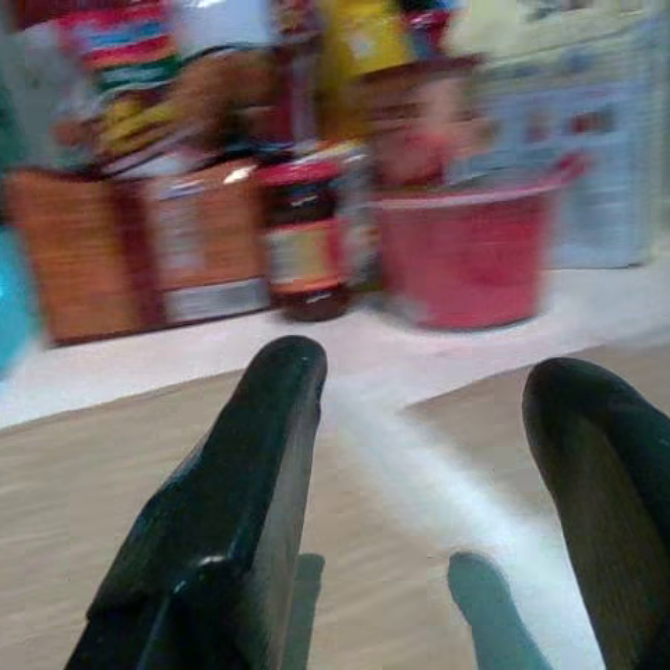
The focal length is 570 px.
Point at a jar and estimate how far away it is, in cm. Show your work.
Pixel: (303, 226)
Opposite edges: (298, 163), (311, 320)
Apparent size = sqrt((311 - 298)**2 + (320 - 163)**2) = 158 px
True size ~ 10.8 cm
Distance = focal length * true size / apparent size = 570 * 10.8 / 158 = 39.0 cm
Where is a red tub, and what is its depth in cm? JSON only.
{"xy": [464, 251], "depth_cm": 32.9}
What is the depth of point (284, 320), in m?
0.420
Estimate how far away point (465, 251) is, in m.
0.329
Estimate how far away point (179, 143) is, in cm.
39.4
